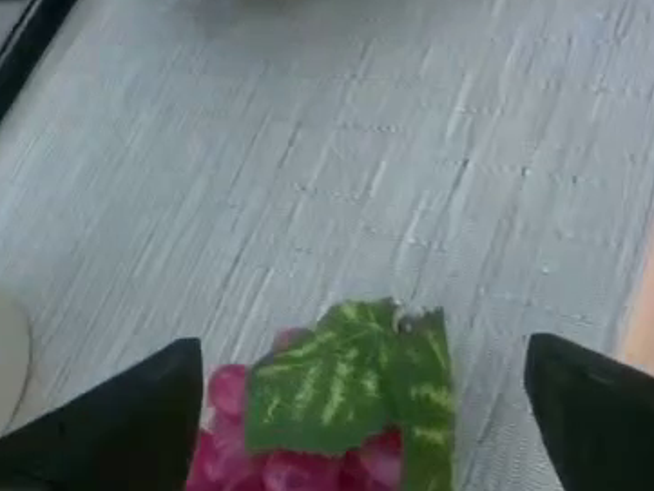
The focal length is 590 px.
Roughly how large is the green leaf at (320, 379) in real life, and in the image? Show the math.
Physical size ≈ 3.6 cm
Opposite edges: (318, 452), (322, 319)
Size in pixels = √((322 - 318)² + (452 - 319)²) = 133 px
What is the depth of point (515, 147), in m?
0.21
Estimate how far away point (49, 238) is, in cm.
29.7
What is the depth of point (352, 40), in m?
0.26
